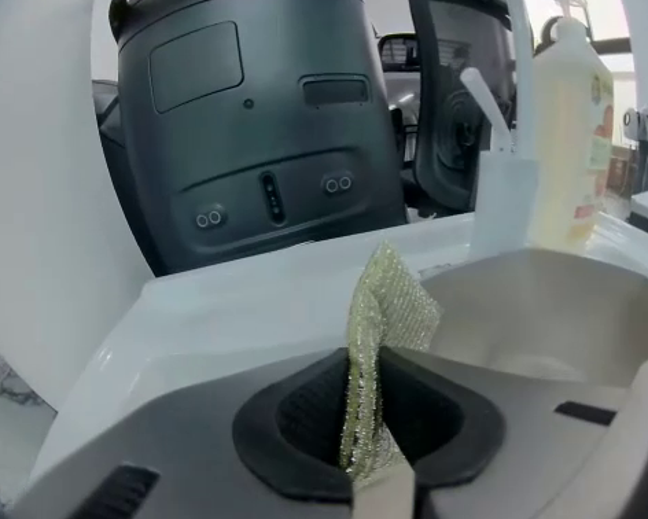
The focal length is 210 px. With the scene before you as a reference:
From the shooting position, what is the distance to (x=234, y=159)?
0.307 meters

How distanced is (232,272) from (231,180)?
0.172 m

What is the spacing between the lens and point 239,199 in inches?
13.23

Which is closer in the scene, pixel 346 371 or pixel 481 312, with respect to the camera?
pixel 346 371

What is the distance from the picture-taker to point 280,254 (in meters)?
0.240

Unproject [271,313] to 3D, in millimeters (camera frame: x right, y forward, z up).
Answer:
(-46, 176, -46)

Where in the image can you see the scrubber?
[375,342]

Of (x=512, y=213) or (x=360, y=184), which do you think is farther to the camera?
(x=360, y=184)

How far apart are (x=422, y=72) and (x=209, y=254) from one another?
627 millimetres

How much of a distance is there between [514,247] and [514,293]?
4.7 centimetres

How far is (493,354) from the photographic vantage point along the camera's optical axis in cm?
13.1

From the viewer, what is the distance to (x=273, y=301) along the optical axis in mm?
187

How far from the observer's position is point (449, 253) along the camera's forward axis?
0.579 feet

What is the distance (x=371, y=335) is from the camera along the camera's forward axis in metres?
0.098

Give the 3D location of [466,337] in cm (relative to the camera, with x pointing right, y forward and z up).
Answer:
(11.0, 13.5, -6.4)

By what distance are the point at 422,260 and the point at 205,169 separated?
345 mm

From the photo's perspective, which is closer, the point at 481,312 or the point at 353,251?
the point at 481,312

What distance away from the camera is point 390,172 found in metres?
0.383

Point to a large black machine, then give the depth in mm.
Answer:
[256,137], 297 mm
